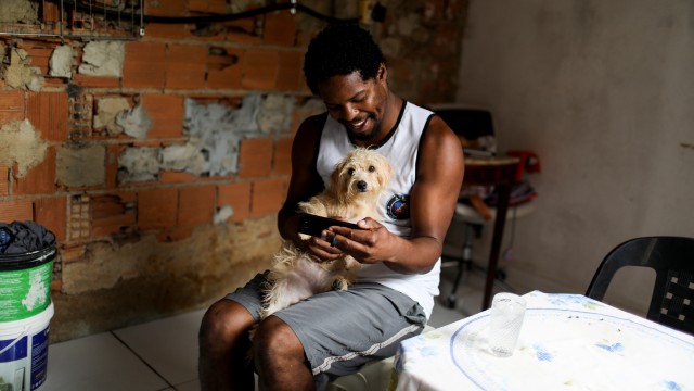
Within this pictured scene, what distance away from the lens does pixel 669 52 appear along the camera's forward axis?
2.98m

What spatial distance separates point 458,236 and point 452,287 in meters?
0.54

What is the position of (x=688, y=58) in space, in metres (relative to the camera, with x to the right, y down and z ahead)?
(1.58, -0.64, 2.92)

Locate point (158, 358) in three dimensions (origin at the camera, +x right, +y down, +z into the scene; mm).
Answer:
(-761, 660, 2549)

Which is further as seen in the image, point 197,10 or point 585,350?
point 197,10

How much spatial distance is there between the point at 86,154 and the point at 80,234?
33 centimetres

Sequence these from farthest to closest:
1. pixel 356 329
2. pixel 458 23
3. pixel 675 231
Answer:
pixel 458 23
pixel 675 231
pixel 356 329

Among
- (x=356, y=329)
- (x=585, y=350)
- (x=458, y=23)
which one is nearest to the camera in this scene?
(x=585, y=350)

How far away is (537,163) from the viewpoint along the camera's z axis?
3445 millimetres

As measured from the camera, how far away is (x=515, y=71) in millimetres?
3609

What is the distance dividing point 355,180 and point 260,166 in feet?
4.45

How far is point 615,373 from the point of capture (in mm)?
1275

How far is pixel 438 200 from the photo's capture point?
1.82m

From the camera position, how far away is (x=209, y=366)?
1700 millimetres

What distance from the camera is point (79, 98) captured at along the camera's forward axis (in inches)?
95.2

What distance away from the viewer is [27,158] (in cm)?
234

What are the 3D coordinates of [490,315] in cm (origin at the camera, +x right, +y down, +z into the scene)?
(31, 26, 137)

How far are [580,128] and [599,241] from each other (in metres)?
0.60

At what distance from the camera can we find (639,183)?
3.13m

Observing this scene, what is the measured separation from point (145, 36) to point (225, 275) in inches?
46.2

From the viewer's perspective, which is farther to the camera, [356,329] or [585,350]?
[356,329]

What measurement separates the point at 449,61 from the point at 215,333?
2.66 meters

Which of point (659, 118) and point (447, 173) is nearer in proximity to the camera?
point (447, 173)
